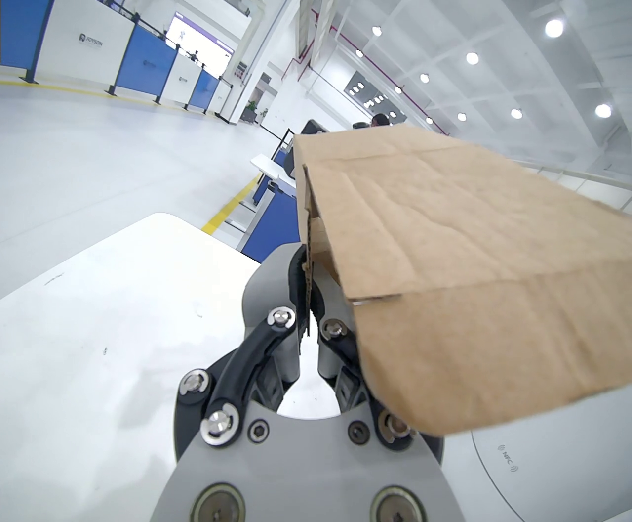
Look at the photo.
Query: How far off is pixel (338, 61) from whoever took this picture? In cm, please.
Result: 612 cm.
Query: does the camera sit more than 1000 cm from pixel (296, 65)
Answer yes or no.
Result: No.
Query: Determine the distance from pixel (202, 141) to pixel (98, 117). In cm, please.
Result: 188 cm.
